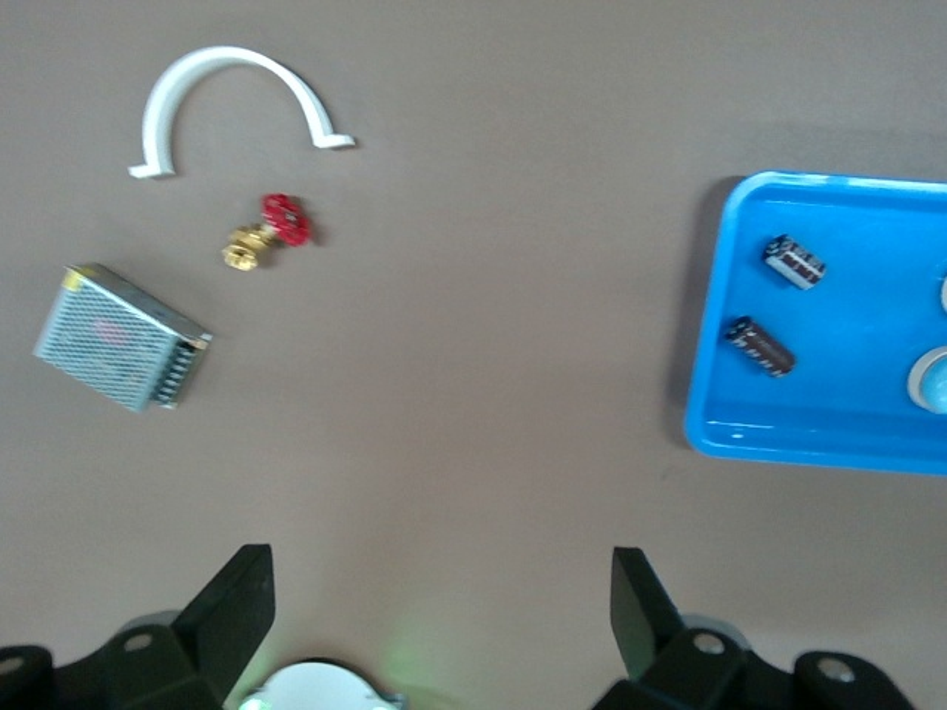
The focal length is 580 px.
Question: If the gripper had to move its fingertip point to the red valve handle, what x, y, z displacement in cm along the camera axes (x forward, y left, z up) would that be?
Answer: (33.6, 15.9, 19.0)

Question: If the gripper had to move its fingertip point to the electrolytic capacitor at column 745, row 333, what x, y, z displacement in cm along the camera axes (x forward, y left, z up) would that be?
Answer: (35.2, -25.2, 8.7)

